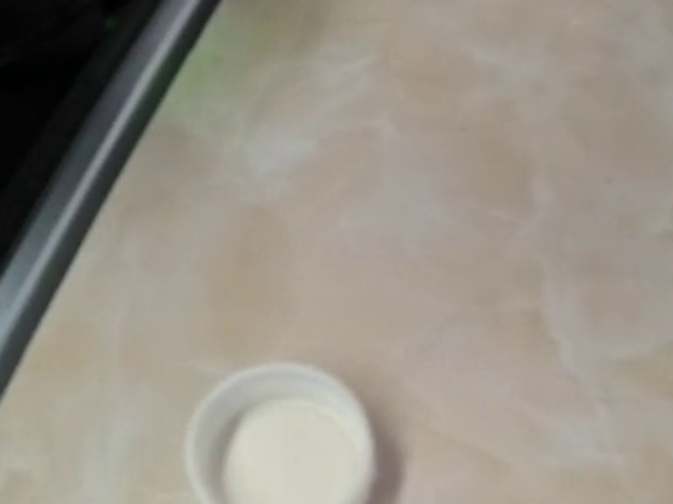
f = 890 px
Prompt: How far from the camera would you say point (x=546, y=72) is in cm?
Response: 19.9 centimeters.

Prompt: Depth difference? point (x=16, y=99) vs. point (x=367, y=372). Answer in cm.
Response: 3.3 centimeters.

Prompt: Guess how far point (x=37, y=153) is from the lens. Answer in cm.
Response: 18.4 centimeters.

Prompt: Give me the direct distance from point (x=18, y=230) to point (x=625, y=28). Answer in cm.
Response: 14.8 centimeters.

Prompt: Point (x=625, y=28) closer than point (x=331, y=444)?
Response: Nope.

Prompt: What is the depth value of point (x=18, y=230) in cm?
Response: 18.0 centimeters.

